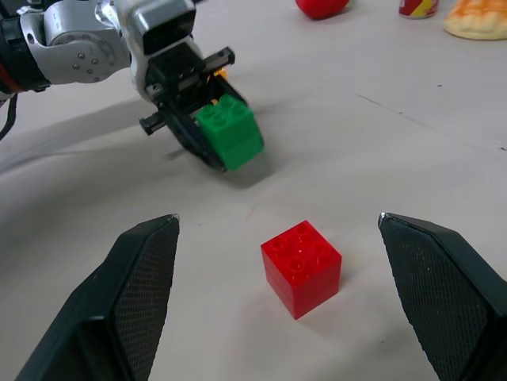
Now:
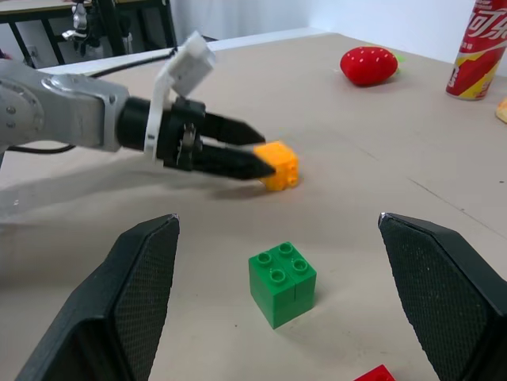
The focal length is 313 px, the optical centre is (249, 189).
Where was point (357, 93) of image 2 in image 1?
[315, 25]
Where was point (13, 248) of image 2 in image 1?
out of view
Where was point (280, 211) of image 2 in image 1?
hidden
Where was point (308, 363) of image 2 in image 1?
hidden
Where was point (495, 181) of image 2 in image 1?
[440, 87]
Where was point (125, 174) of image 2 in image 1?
[94, 130]
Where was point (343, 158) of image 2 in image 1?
[301, 86]
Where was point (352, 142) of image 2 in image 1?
[309, 71]
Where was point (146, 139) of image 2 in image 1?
moved
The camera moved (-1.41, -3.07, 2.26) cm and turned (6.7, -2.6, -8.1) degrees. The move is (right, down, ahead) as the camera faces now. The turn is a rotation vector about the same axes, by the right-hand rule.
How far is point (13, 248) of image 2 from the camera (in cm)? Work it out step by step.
Match in image 1: out of view, so can't triangulate
Estimated depth ≈ 25.8 cm
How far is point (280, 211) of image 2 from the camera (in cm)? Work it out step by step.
Match in image 1: hidden, so can't triangulate
Estimated depth ≈ 27.8 cm
